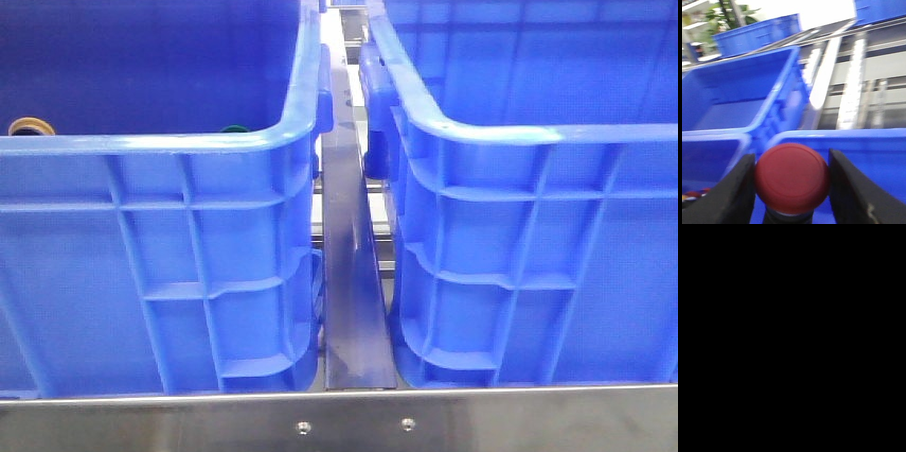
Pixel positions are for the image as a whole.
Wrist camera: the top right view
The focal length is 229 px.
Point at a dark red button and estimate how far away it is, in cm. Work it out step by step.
Location: (792, 175)
Edges: (755, 179), (828, 179)
Size in pixels = 828 - 755 = 73 px
Physical size ≈ 3.1 cm
Distance from the camera = focal length * physical size / size in pixels = 229 * 3.1 / 73 = 9.7 cm
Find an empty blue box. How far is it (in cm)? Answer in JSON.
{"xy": [873, 134], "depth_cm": 31.9}
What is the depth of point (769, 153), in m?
0.10
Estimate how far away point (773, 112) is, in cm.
48.6
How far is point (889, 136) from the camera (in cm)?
30.9
